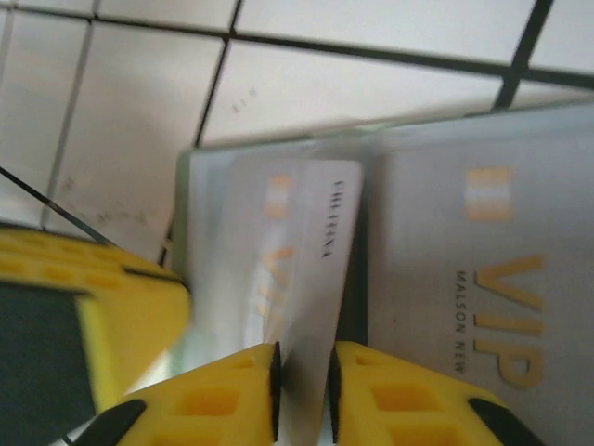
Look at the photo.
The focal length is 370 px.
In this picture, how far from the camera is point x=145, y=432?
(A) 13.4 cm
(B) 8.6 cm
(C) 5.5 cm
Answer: (C) 5.5 cm
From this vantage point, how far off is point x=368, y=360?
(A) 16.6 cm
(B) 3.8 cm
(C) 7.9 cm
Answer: (C) 7.9 cm
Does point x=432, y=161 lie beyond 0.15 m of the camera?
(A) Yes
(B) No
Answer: (B) No
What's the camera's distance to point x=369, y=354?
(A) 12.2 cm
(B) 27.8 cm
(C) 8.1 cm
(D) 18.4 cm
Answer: (C) 8.1 cm
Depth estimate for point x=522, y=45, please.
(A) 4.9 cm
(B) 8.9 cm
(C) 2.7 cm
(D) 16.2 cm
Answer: (B) 8.9 cm
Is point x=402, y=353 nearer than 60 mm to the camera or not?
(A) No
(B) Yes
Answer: (A) No
